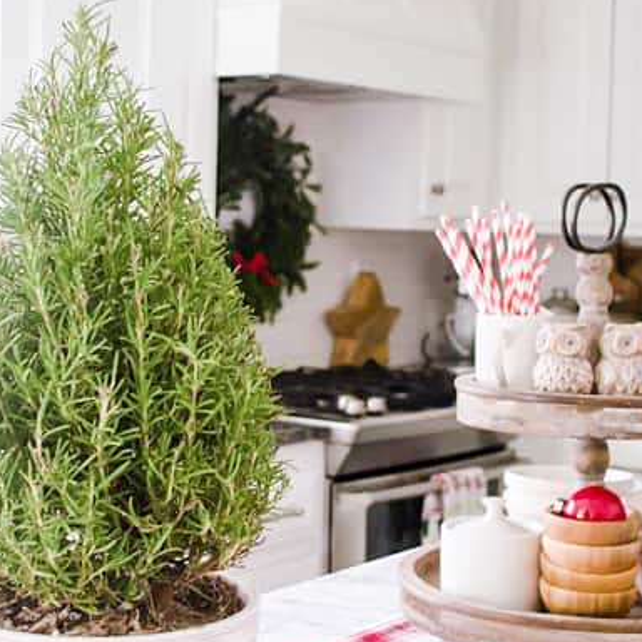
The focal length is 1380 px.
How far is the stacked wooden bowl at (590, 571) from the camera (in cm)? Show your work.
Edges: (590, 521), (590, 616)
Actual size ≈ 8.8 cm
Size in pixels = 616 − 521 = 95 px
Distance = focal length × actual size / size in pixels = 1380 × 8.8 / 95 = 127.8 cm
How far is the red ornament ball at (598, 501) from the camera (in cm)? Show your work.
Edges: (560, 511), (627, 511)
Actual size ≈ 6.2 cm
Size in pixels = 627 − 560 = 67 px
Distance = focal length × actual size / size in pixels = 1380 × 6.2 / 67 = 127.7 cm
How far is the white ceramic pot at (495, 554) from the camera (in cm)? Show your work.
Edges: (489, 497), (489, 608)
Actual size ≈ 10.5 cm
Size in pixels = 608 − 497 = 111 px
Distance = focal length × actual size / size in pixels = 1380 × 10.5 / 111 = 130.5 cm
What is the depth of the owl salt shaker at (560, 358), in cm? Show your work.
Edges: (564, 322), (564, 394)
Actual size ≈ 7.0 cm
Size in pixels = 394 − 322 = 72 px
Distance = focal length × actual size / size in pixels = 1380 × 7.0 / 72 = 134.2 cm
